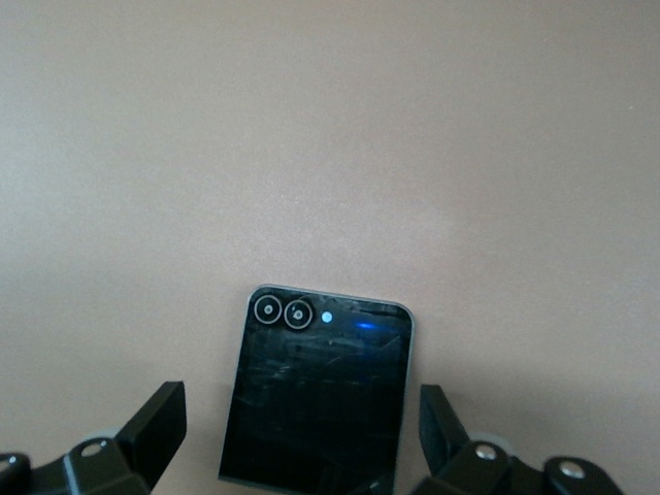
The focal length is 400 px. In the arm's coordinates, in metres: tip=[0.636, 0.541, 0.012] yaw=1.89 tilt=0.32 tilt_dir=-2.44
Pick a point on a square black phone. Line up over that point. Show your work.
Square black phone: pixel (317, 407)
Spot straight below the gripper: (309, 391)
Error right in the image ≈ 0.003 m
Error up in the image ≈ -0.006 m
Image right, in the arm's axes = (cos(yaw), sin(yaw)) = (cos(1.89), sin(1.89)) = (-0.314, 0.949)
Image up, in the arm's axes = (-sin(yaw), cos(yaw)) = (-0.949, -0.314)
Move = error right × image right + error up × image up = 0.003 × (-0.314, 0.949) + (-0.006) × (-0.949, -0.314) = (0.005, 0.005) m
Goal = tip + move = (0.636, 0.541) + (0.005, 0.005) = (0.641, 0.546) m
Length of the move = √(0.005² + 0.005²) = 0.007 m
Lined up already (within 0.02 m)? 0.007 < 0.02, so yes
